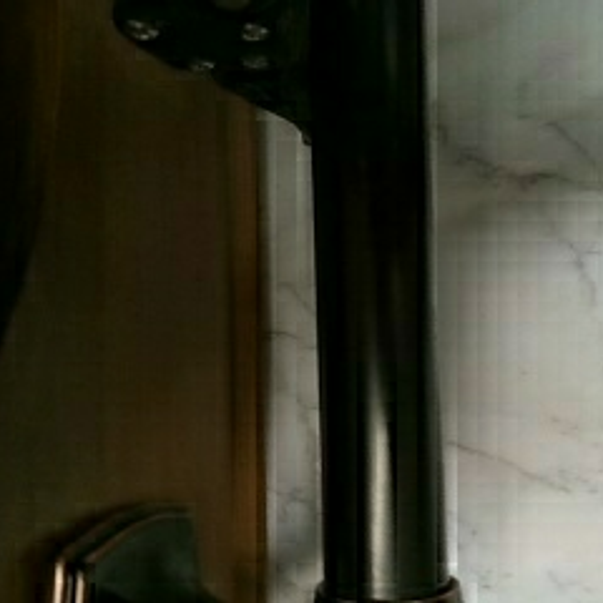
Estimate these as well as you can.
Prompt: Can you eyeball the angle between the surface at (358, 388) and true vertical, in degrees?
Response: 84

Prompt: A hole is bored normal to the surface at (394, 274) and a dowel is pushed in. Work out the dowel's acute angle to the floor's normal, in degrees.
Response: 27

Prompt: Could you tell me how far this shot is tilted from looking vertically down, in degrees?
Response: 18

